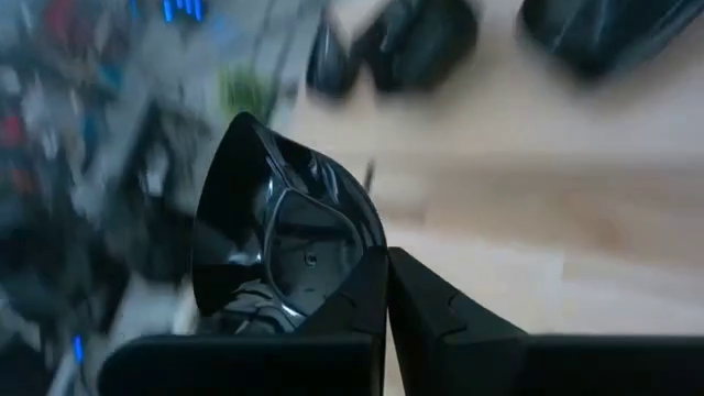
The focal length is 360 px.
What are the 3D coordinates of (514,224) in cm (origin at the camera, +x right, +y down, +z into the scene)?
(16.3, 2.6, 35.3)

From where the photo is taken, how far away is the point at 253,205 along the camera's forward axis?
0.132 metres

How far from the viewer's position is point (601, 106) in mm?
193

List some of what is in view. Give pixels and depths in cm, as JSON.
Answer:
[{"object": "black plate", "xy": [275, 238], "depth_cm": 12.7}]

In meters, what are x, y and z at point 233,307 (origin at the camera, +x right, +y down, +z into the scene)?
(-0.045, 0.041, 0.133)

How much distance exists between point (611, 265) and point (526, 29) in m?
0.204

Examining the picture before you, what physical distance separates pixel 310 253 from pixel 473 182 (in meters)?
0.152

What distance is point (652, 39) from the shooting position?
0.528 feet

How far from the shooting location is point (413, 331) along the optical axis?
74 mm

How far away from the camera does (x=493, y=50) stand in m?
0.257

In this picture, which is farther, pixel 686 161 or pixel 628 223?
pixel 628 223

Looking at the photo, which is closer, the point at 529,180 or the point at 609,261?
the point at 529,180

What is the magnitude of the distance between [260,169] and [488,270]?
0.297 m

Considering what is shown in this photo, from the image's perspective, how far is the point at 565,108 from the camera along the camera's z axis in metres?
0.207

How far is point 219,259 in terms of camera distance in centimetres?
13.8

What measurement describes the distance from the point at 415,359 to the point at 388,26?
0.895 ft

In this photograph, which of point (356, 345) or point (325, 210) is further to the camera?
point (325, 210)

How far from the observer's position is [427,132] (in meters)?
0.279
